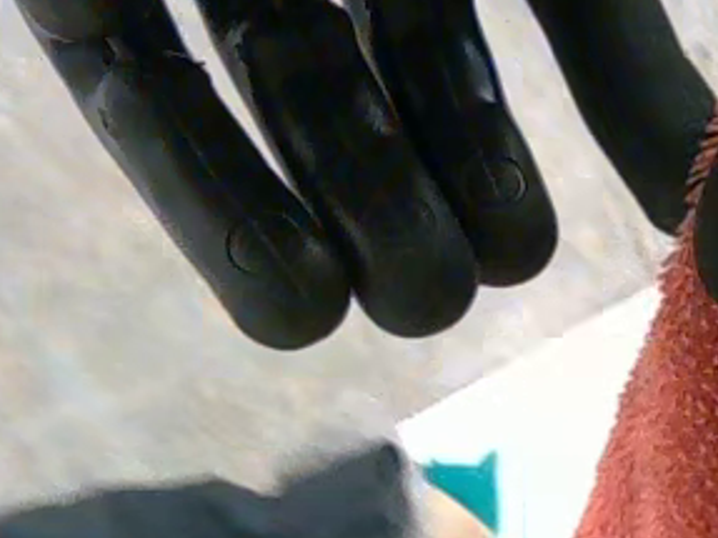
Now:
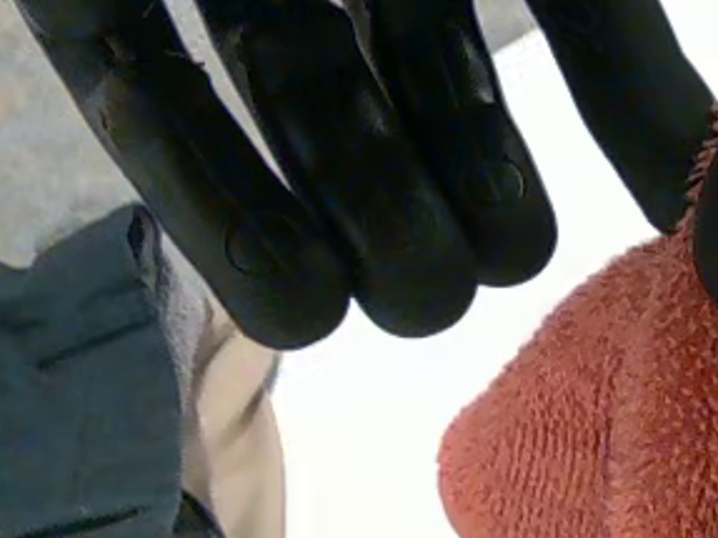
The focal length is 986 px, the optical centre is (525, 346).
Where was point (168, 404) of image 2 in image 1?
out of view
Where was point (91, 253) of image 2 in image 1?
[340, 492]
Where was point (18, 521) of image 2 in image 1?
out of view
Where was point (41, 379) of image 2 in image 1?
out of view
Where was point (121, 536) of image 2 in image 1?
out of view
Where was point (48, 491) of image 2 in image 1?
out of view
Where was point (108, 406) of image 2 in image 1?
out of view
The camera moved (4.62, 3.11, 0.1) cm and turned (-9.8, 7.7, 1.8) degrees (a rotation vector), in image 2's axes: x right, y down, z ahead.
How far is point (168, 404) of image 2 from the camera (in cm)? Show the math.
Same point in image 1: out of view, so can't triangulate
Estimated depth ≈ 35.8 cm
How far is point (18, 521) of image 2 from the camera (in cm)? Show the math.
Same point in image 1: out of view, so can't triangulate
Estimated depth ≈ 28.7 cm
